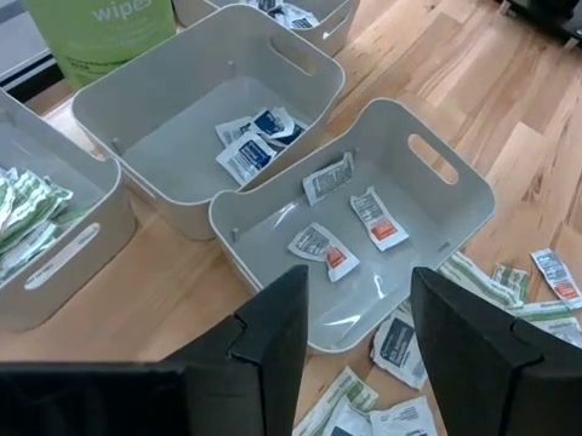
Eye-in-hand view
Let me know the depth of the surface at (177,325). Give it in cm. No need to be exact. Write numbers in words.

thirty-one centimetres

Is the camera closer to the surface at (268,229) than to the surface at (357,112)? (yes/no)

yes

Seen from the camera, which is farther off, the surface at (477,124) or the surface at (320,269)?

the surface at (477,124)

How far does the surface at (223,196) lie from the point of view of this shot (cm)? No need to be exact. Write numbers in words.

twenty-eight centimetres

